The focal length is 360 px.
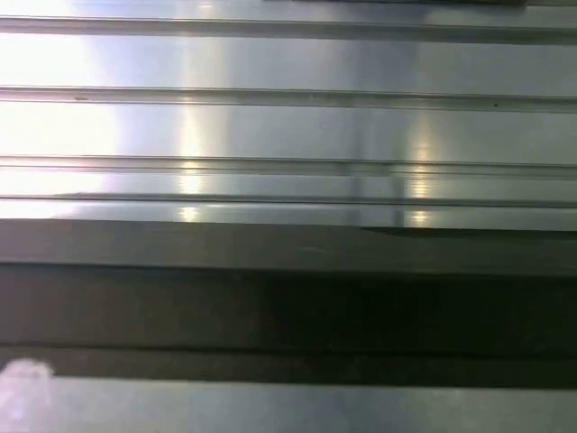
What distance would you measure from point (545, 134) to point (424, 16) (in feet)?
0.34

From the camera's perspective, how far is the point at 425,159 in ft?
0.71

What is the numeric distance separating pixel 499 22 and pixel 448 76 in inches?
1.73

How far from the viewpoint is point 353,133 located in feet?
0.71

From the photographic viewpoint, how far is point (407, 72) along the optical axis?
0.21 meters

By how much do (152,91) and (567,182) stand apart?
0.26 meters

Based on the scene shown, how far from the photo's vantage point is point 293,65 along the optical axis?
8.19 inches

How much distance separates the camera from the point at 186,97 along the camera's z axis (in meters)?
0.21

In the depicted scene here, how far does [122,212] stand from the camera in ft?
0.73

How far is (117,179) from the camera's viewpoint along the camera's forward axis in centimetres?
22.2

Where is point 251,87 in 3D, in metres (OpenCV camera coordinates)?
(-0.022, -0.079, 0.210)

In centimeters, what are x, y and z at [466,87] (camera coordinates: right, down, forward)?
(10.5, -7.9, 20.9)

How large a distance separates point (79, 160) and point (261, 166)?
4.44 inches

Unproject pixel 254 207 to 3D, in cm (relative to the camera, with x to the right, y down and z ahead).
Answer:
(-2.1, -0.9, 22.5)

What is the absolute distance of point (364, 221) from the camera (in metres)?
0.23

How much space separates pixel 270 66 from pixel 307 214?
0.09m

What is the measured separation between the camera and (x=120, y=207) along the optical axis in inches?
8.80

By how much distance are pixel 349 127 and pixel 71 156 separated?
0.17 meters
